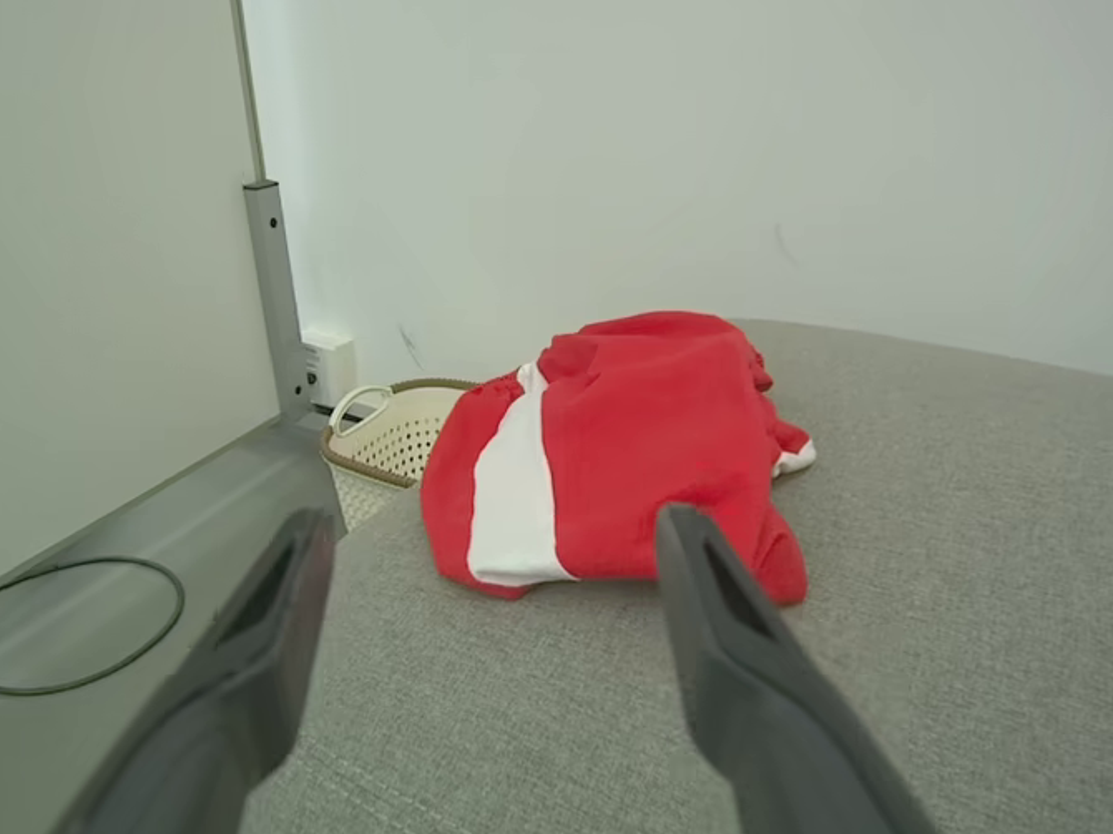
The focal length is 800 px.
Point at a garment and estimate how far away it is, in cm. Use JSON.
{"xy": [627, 427], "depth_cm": 33.2}
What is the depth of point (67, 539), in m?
0.823
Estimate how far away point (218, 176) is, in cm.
89.8
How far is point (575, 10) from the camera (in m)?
0.730
